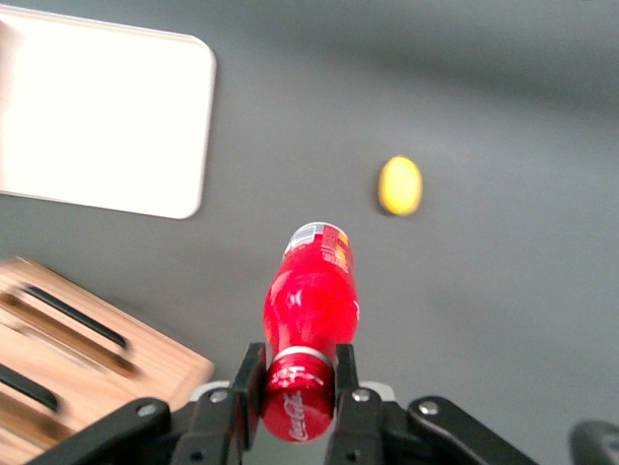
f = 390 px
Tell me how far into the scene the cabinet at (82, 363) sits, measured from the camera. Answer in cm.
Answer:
roughly 46.3 centimetres
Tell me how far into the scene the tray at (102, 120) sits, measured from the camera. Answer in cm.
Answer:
roughly 59.2 centimetres
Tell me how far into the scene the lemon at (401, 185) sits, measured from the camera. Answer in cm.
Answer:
roughly 56.2 centimetres
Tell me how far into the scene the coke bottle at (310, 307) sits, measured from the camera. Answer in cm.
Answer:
roughly 17.1 centimetres
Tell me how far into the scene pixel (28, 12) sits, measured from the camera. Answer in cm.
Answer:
roughly 57.7 centimetres
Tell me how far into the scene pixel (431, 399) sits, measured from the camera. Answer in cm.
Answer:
roughly 10.4 centimetres
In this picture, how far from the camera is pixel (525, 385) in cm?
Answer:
roughly 63.6 centimetres
